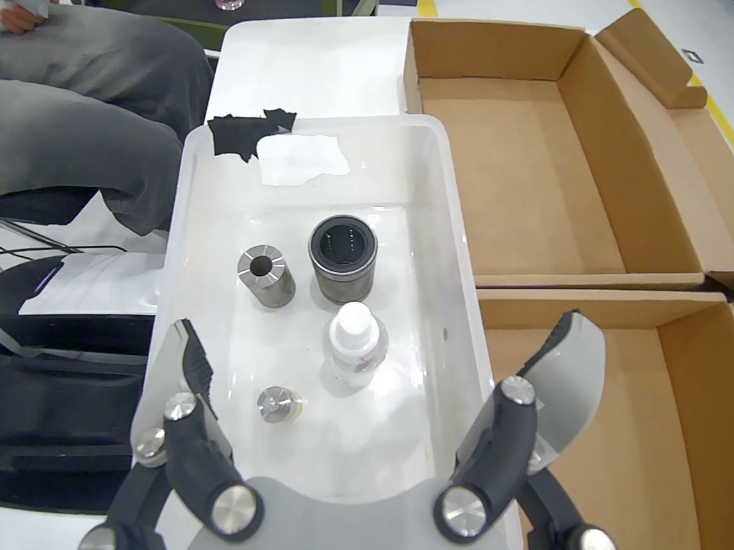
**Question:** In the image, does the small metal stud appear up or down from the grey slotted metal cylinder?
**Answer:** Down.

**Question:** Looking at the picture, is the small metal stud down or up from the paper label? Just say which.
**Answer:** Down.

